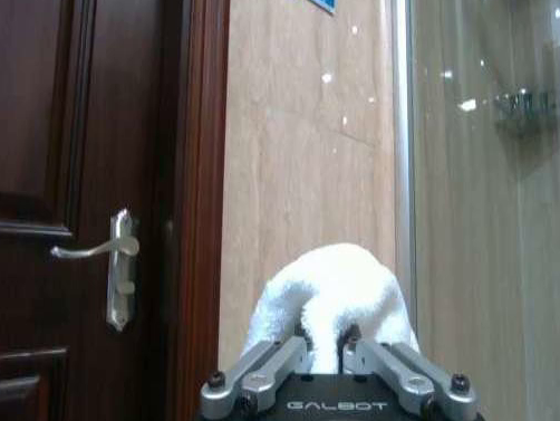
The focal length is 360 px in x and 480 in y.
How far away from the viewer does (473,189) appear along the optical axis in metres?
0.771

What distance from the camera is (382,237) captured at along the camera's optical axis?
859mm

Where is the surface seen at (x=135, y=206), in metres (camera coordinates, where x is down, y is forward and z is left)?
(-0.006, 0.637, 0.244)

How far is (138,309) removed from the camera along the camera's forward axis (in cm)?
62.3

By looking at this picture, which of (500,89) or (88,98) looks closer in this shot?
(88,98)

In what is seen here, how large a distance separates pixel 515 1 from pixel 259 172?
24.25 inches

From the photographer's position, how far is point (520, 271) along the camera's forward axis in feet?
2.226

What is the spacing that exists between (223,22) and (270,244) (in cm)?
30.3

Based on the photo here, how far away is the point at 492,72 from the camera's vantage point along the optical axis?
763mm

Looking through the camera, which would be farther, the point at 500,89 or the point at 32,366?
the point at 500,89

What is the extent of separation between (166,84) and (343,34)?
0.420 metres

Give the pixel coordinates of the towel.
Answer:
(330, 296)

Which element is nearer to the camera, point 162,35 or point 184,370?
point 184,370

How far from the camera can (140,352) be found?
61.6cm

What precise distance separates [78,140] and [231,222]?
25.9cm

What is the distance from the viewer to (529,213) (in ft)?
2.221

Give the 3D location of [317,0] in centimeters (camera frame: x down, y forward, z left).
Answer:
(-35.0, 80.3, -8.5)

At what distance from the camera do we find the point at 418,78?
91.5 cm
